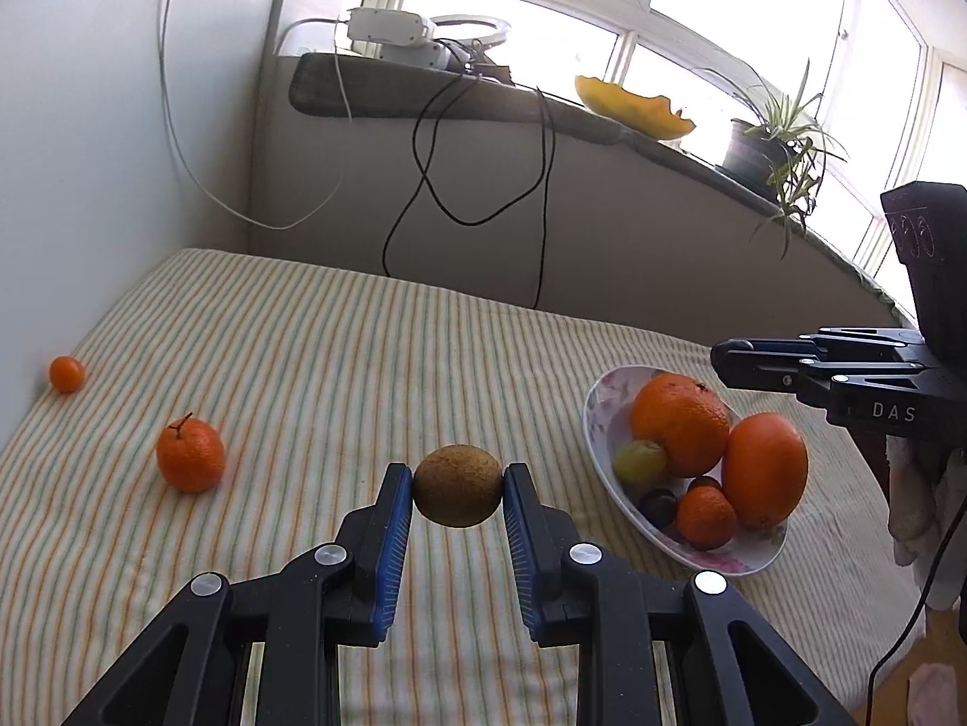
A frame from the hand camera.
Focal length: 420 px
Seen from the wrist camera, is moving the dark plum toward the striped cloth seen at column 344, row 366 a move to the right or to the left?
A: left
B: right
A
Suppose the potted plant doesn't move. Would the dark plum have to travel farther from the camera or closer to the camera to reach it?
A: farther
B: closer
A
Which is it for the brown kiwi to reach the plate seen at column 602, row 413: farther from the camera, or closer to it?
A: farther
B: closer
A
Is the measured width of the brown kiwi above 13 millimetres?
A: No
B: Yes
B
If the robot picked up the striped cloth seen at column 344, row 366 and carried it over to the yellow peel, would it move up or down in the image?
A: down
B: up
B
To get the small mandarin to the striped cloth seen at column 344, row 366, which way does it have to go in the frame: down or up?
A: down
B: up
B
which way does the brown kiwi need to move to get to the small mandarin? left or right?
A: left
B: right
B
